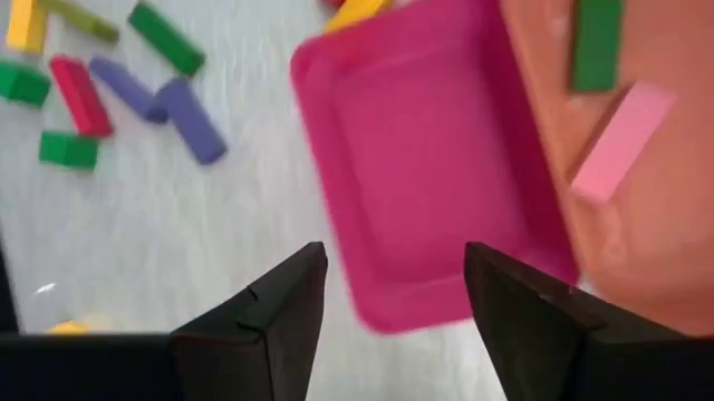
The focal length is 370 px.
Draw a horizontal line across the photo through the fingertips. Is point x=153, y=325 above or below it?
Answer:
below
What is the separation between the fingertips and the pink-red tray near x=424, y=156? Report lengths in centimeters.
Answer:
approximately 17.7 centimeters
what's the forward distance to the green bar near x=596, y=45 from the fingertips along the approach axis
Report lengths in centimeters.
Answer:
approximately 15.6 centimeters
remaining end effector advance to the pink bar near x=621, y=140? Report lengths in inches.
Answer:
approximately 5.1 inches
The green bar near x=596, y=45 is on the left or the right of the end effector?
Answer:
right
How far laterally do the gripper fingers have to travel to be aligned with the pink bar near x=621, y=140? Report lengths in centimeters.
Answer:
right by 15.4 centimeters
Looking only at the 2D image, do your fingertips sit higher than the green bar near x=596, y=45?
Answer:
no
